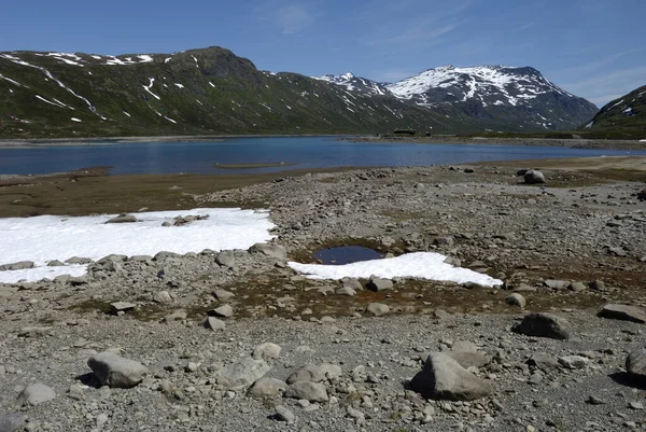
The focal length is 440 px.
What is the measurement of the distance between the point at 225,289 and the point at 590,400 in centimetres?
1448

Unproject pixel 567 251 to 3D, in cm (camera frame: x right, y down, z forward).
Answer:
(1321, 192, 2389)

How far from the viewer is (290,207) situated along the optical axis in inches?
1554

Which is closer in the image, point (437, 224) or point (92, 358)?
point (92, 358)

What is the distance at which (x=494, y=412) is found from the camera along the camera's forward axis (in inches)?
394

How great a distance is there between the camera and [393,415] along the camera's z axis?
10.2 metres

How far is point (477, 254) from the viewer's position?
2456cm

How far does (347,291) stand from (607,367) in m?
10.1

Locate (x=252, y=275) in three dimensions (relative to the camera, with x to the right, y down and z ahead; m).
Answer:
(-3.49, 2.93, 21.91)

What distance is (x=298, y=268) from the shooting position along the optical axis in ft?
75.5

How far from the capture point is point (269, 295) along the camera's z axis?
63.3 ft

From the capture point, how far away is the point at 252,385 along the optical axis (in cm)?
1150

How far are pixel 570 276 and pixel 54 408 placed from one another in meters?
21.0

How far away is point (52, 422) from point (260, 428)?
4.71 metres

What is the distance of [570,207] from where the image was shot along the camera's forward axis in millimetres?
34438

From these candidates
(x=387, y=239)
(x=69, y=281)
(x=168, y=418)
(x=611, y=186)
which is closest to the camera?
(x=168, y=418)

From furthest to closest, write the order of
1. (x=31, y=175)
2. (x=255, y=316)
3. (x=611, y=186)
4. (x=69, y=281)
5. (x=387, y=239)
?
(x=31, y=175) → (x=611, y=186) → (x=387, y=239) → (x=69, y=281) → (x=255, y=316)

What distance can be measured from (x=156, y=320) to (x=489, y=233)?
20.3m

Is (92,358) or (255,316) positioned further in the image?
(255,316)

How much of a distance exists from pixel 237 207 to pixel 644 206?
3455cm

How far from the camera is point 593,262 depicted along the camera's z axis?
73.8ft

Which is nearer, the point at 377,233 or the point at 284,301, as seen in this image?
the point at 284,301

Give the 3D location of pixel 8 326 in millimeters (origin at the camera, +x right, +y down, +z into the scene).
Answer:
(-11528, 4060, 16219)
